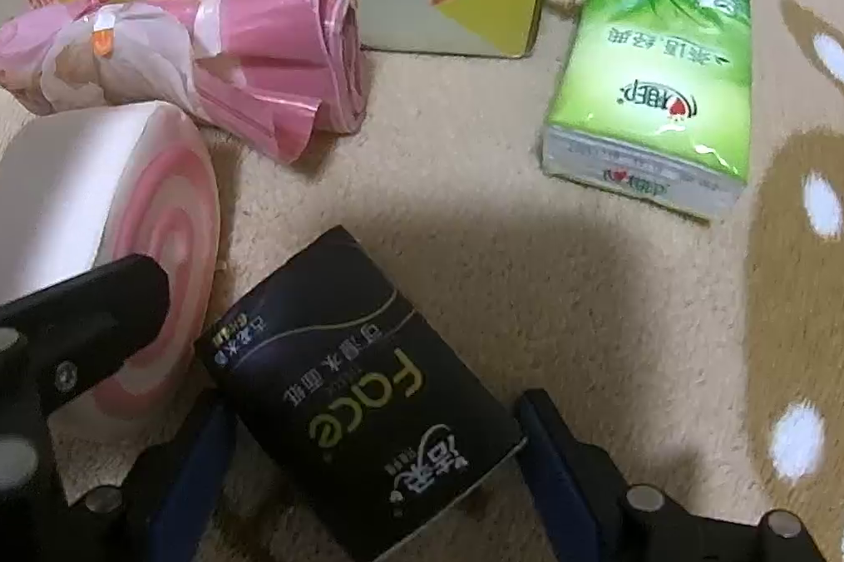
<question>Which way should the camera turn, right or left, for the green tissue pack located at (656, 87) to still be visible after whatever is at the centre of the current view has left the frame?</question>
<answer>right</answer>
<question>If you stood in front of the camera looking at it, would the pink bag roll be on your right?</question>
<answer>yes</answer>
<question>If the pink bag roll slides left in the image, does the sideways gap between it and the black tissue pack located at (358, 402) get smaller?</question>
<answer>no</answer>
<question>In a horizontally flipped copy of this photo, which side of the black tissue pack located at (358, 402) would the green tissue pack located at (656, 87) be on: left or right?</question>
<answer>left</answer>
